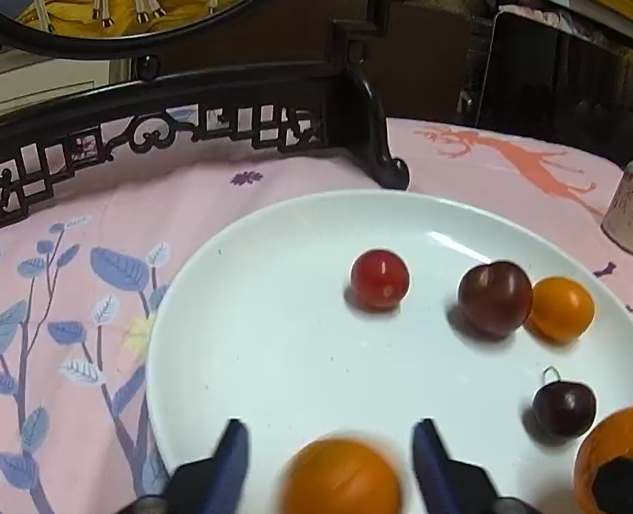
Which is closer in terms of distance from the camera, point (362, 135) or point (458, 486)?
point (458, 486)

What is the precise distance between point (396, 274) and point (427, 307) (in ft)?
0.110

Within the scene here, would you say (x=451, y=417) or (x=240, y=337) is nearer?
(x=451, y=417)

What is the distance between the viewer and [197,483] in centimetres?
8.2

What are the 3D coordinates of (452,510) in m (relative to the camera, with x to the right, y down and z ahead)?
(0.029, 0.052, 0.073)

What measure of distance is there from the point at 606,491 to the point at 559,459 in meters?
0.069

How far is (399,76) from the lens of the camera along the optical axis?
978mm

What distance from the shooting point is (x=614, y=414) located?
0.113 m

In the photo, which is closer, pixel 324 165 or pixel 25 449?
pixel 25 449

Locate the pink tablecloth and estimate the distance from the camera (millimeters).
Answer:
[6, 270], 230 millimeters

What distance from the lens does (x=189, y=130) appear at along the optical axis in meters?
0.315

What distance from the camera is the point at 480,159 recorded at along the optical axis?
43.5 centimetres

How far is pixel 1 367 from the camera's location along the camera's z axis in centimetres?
17.2

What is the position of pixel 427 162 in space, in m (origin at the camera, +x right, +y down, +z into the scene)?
(0.109, -0.097, 0.405)

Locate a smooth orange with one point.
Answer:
(342,495)

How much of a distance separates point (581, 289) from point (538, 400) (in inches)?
3.13

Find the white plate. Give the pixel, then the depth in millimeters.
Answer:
(219,270), 204 millimeters

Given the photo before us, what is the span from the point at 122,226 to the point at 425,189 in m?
0.247

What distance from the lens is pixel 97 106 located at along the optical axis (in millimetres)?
261

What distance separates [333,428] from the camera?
0.163 meters
